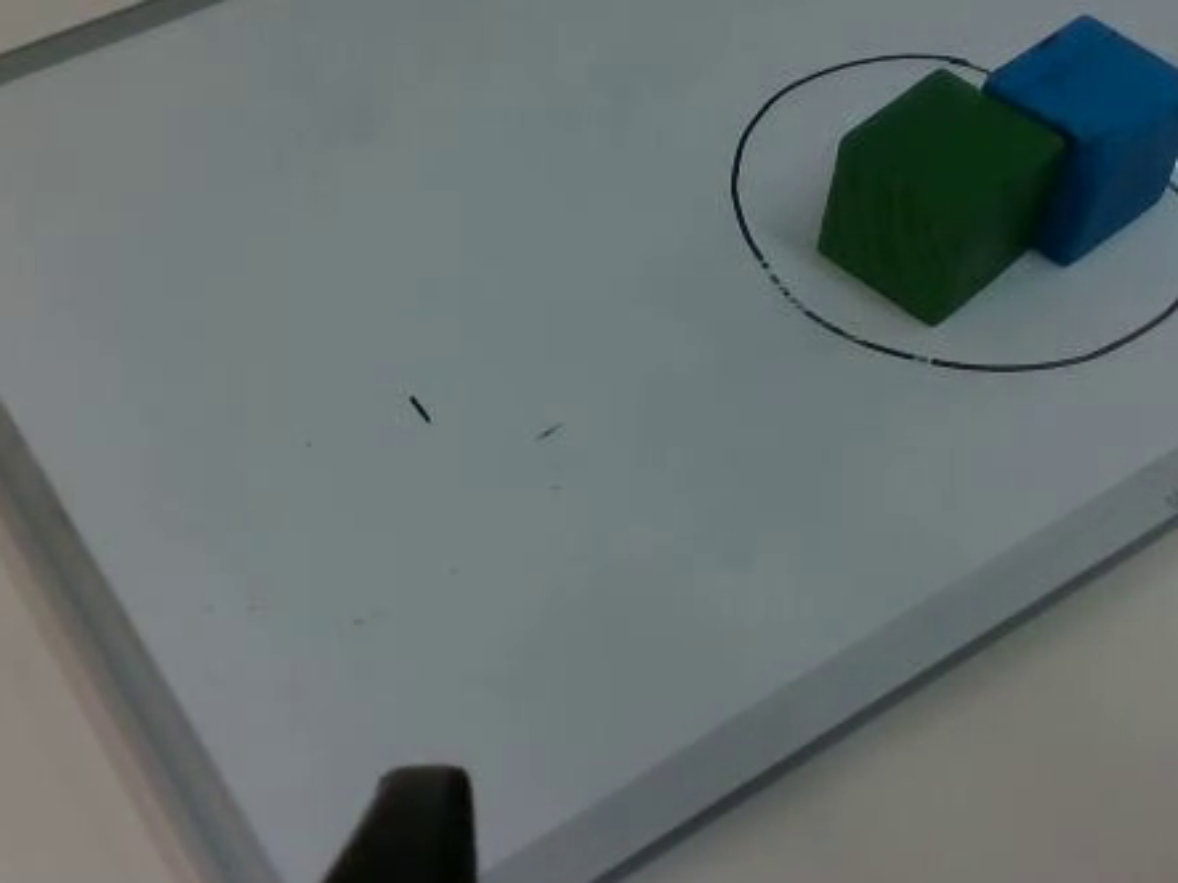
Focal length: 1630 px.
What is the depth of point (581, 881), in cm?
40.0
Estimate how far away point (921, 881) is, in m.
0.400
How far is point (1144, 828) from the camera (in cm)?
40.9
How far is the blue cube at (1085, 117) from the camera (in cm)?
54.6
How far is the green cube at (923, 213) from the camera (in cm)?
48.9
